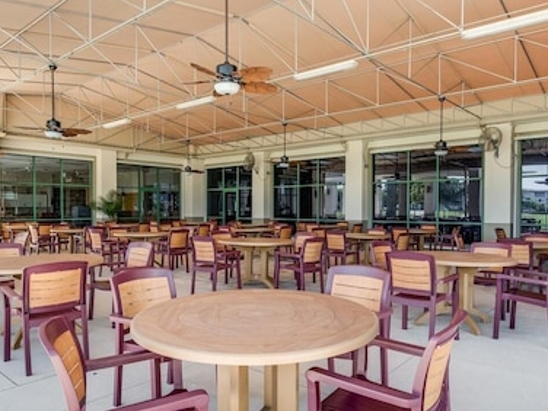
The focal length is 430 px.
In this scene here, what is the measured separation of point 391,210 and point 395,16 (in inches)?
288

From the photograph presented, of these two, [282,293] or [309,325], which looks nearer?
[309,325]

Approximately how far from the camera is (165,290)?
3019mm

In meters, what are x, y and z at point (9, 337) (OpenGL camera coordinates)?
(-2.23, -1.12, -3.71)

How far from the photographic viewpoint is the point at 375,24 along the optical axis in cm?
786

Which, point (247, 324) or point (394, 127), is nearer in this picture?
point (247, 324)

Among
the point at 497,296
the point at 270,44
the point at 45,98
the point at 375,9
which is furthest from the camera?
the point at 45,98

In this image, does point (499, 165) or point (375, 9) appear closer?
point (375, 9)

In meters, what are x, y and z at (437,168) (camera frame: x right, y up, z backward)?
(4.94, 1.11, -12.63)

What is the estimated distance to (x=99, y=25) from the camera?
8137mm

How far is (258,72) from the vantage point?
18.2ft

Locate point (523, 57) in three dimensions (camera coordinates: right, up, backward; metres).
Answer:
(5.24, 3.09, -8.76)

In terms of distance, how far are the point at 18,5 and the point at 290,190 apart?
10.7m

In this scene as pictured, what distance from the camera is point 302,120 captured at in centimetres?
1360

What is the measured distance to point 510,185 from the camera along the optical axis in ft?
36.1

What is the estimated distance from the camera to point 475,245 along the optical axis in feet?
17.3

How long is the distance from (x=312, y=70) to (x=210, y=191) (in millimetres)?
12663

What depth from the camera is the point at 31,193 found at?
14588mm

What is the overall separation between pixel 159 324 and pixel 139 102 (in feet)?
43.3

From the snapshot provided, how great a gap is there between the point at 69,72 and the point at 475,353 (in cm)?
1082

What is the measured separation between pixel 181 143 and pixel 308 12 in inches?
476

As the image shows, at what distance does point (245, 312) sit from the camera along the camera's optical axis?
224 centimetres

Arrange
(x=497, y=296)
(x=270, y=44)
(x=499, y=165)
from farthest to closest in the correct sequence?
1. (x=499, y=165)
2. (x=270, y=44)
3. (x=497, y=296)
